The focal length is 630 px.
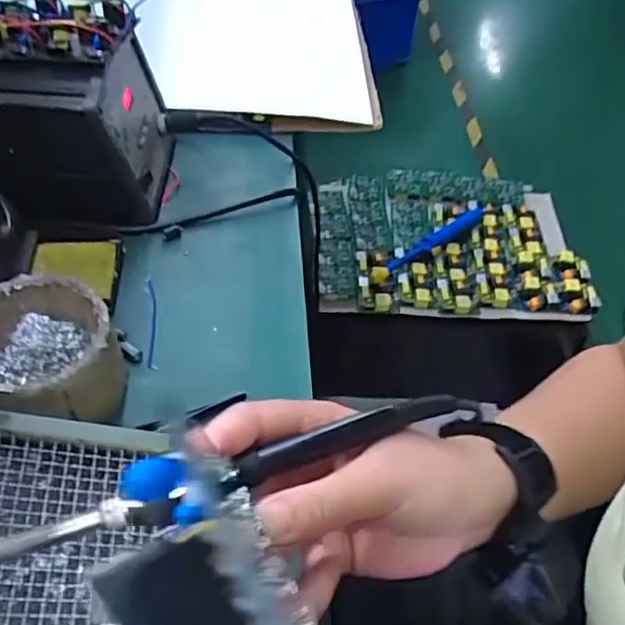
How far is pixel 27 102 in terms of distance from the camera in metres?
0.439

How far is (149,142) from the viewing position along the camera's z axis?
525 mm

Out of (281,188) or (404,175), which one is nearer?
(281,188)

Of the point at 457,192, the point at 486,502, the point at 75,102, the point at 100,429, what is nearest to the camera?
the point at 486,502

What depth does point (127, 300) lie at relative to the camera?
0.455 metres

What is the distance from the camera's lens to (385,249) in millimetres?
1225

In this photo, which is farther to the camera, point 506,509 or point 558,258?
point 558,258

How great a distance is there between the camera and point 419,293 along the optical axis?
3.734 ft

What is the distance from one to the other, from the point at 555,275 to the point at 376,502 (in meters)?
1.008

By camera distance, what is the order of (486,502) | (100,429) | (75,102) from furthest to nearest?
(75,102) > (100,429) > (486,502)

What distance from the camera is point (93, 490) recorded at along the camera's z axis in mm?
308

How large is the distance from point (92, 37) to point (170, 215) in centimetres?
13.5

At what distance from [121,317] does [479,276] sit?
85.3cm

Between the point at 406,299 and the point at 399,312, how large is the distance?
0.028 meters

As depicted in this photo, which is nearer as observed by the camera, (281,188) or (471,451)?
(471,451)

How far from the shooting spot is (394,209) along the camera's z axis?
1274 mm

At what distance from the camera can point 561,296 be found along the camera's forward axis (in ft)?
3.697

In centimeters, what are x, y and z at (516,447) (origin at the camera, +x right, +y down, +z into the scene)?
(10.1, 6.7, 30.9)

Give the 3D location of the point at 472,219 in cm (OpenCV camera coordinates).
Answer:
(31.3, -18.1, 125.5)

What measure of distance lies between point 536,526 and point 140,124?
0.405 meters

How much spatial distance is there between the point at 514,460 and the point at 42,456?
0.758 ft

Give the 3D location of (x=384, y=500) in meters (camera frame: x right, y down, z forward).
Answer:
(0.029, 0.075, 0.249)

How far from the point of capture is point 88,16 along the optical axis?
1.623 feet
